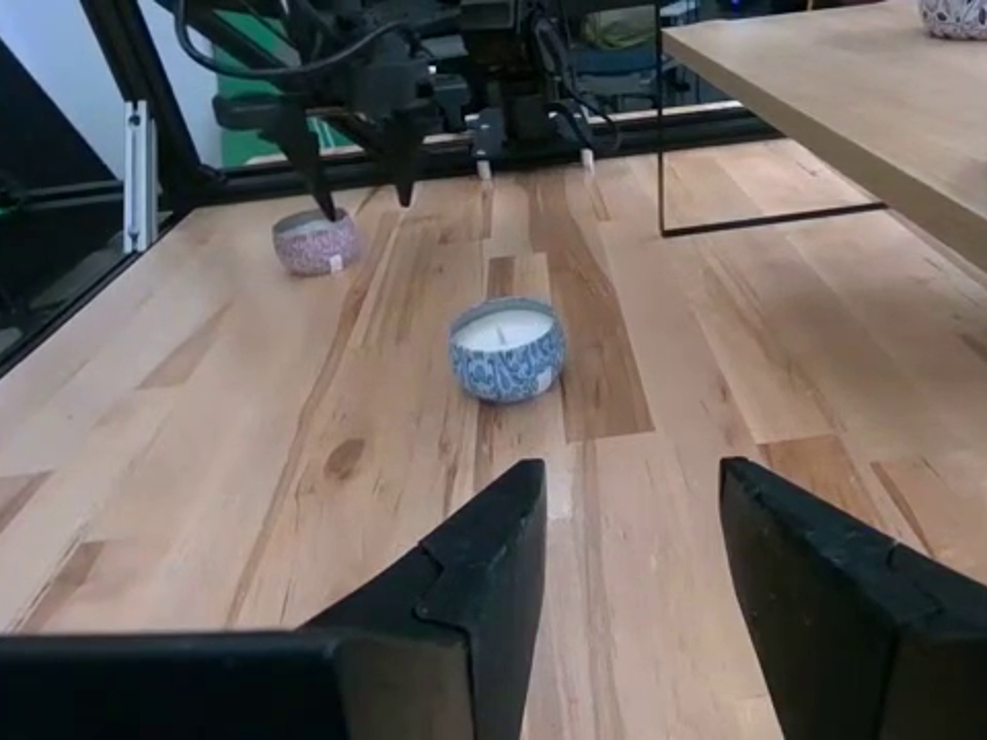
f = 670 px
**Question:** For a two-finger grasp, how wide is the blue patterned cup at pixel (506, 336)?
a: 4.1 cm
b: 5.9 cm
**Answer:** b

